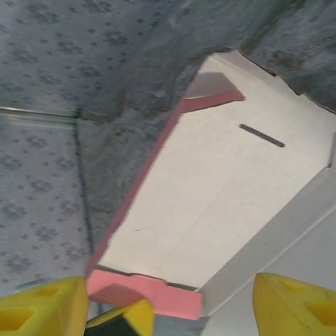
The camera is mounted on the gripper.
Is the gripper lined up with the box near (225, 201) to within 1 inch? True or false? False.
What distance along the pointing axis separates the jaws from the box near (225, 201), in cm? About 13.6 centimeters.
